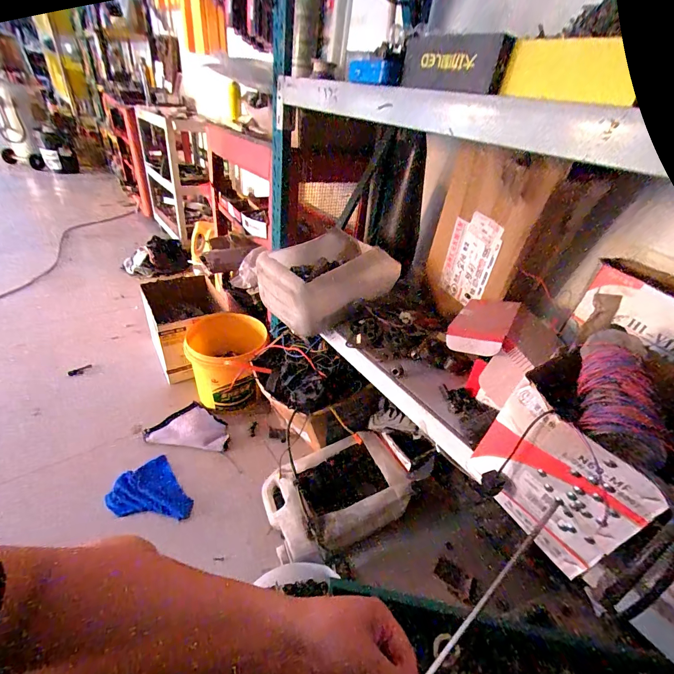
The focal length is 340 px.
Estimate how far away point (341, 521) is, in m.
0.804
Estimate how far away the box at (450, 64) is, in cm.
43.8
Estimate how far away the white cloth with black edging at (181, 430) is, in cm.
107.8
